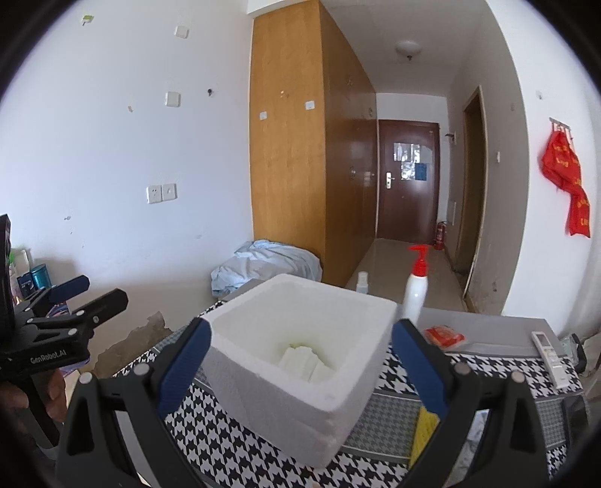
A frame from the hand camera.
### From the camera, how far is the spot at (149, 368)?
65 mm

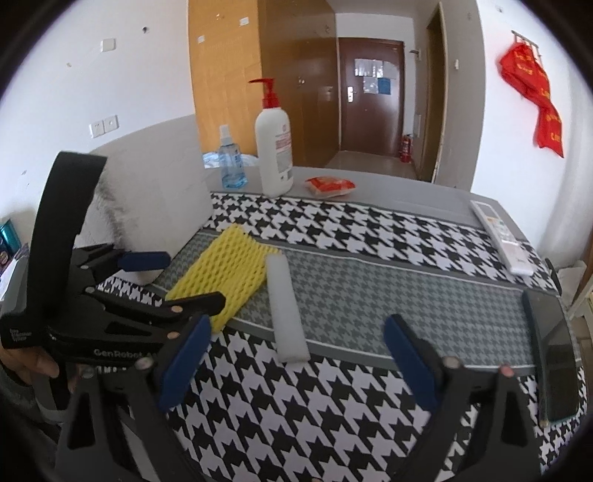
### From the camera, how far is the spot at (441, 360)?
66 mm

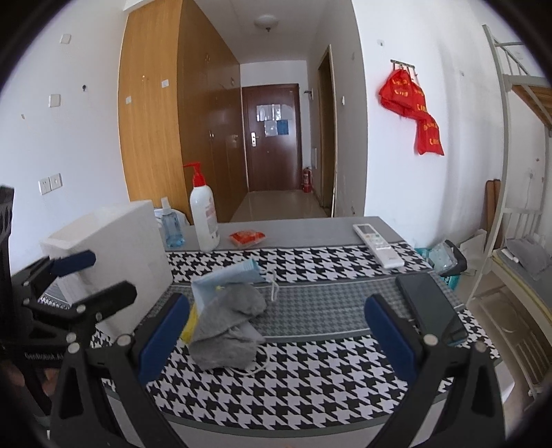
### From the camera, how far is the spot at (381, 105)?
1042 mm

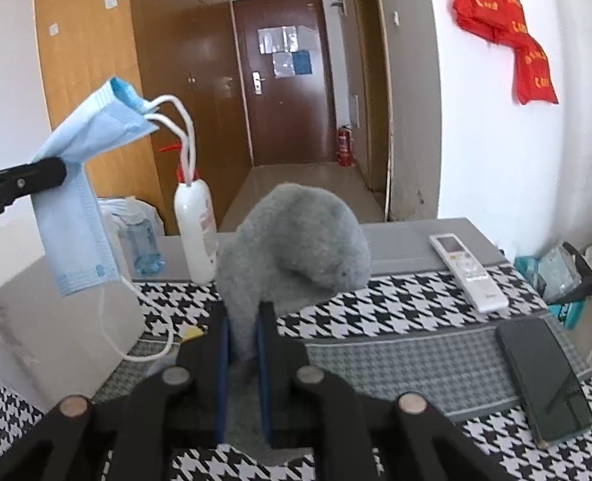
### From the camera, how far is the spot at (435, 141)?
1314 mm

